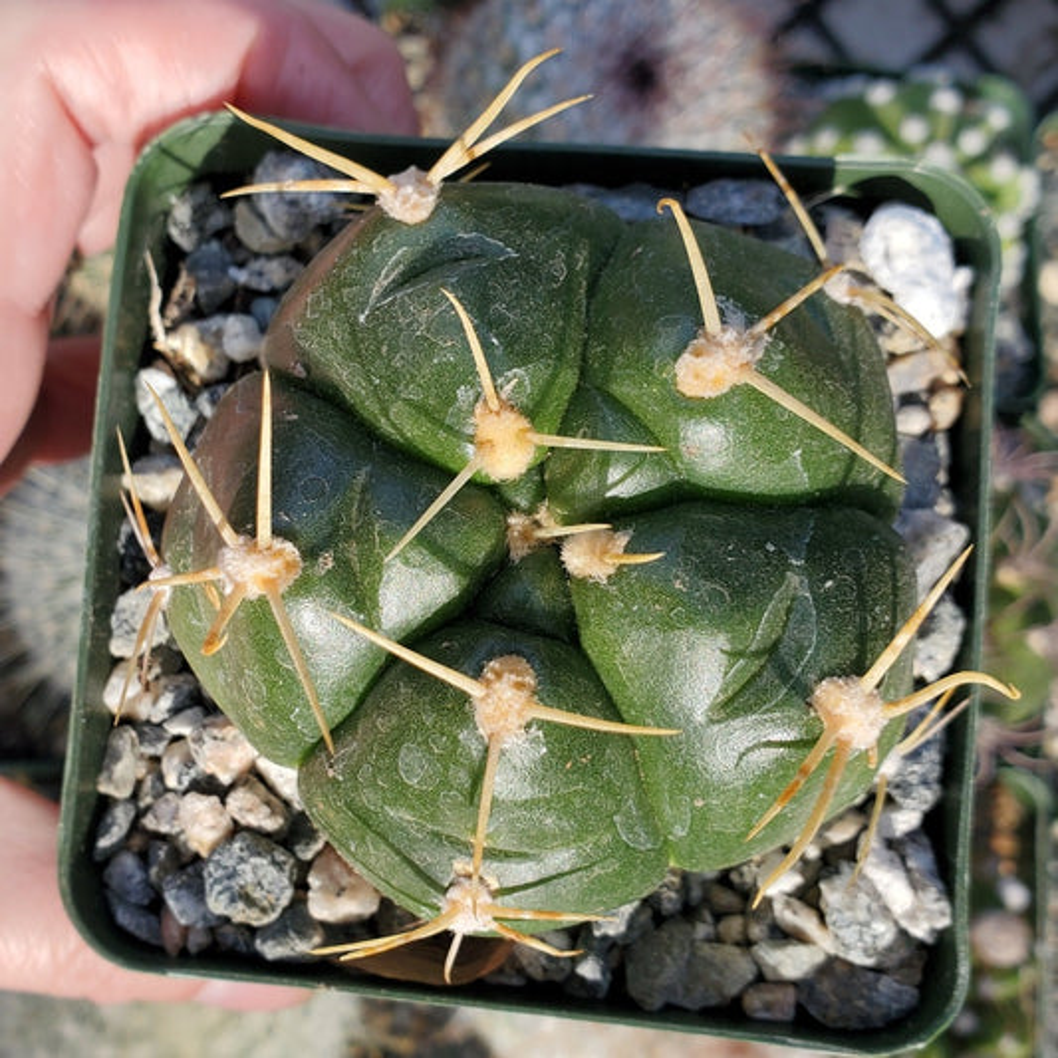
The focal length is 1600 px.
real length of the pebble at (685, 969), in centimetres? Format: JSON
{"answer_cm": 1.1}

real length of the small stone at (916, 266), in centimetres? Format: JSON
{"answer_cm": 1.3}

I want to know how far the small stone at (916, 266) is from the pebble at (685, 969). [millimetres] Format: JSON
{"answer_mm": 64}

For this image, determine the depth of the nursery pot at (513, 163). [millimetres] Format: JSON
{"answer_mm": 144}

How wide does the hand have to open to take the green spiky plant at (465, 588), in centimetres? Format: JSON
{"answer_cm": 6.5}

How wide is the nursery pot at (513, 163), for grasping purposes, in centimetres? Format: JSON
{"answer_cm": 7.6}

